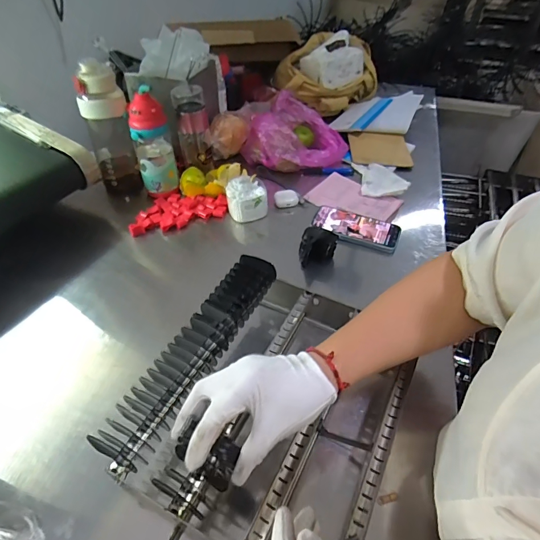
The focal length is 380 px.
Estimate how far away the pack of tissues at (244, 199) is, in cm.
76.9
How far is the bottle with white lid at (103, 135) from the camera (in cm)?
78.4
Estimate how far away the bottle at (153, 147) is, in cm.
78.4
